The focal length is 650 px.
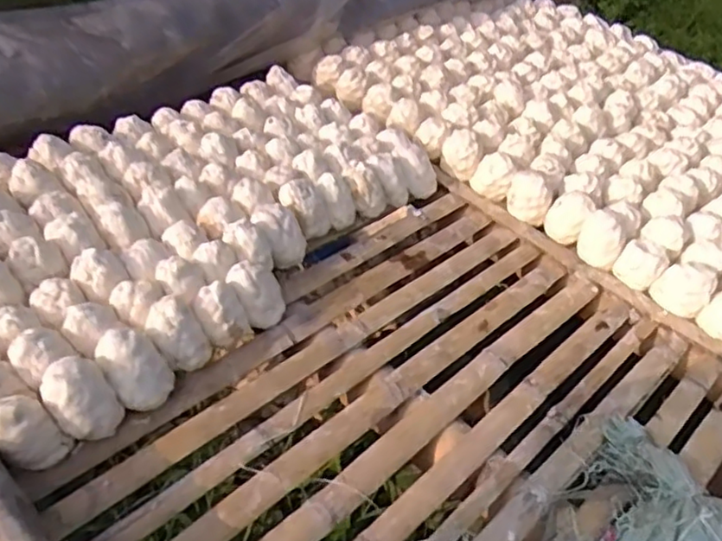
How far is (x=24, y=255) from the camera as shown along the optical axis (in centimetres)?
82.8

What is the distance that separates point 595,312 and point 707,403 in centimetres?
21.2

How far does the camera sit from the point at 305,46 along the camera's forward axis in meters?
1.387

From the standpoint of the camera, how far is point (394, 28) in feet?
5.008

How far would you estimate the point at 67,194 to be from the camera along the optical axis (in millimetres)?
936

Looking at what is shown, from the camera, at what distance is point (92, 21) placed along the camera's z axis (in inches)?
41.87

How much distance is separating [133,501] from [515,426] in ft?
1.595

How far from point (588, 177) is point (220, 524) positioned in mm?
879

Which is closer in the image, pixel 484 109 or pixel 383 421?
pixel 383 421

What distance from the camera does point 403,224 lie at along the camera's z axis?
1163mm

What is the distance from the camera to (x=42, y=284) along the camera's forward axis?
2.690ft

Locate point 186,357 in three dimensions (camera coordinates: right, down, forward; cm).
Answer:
(-21.9, 10.9, 81.9)

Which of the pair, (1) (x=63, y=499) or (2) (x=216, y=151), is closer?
(1) (x=63, y=499)

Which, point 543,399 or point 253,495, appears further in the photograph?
point 543,399

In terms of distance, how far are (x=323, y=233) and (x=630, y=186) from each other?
60.3 cm

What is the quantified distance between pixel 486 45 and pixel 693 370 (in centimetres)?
92.5

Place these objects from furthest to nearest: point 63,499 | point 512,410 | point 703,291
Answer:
point 703,291 → point 512,410 → point 63,499

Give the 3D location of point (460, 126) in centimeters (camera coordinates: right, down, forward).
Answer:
(19.6, -28.3, 127.4)

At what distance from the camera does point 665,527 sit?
2.456 ft

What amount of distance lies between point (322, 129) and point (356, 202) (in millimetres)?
192

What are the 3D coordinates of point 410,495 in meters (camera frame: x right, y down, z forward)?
(0.059, 0.267, 0.769)

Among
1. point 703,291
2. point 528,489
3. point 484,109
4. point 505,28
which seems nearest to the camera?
point 528,489

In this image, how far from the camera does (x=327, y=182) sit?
1065 millimetres
